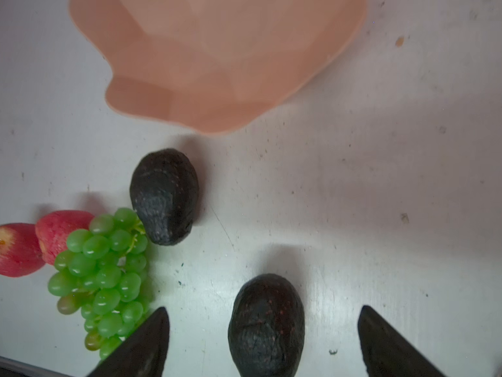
### To fix the centring error on the apple at (10,253), should the camera be rotated left or right?
Left

### If one arm comes in from the left edge of the photo and another from the right, which arm is farther from the apple at (10,253), right or left?
Right

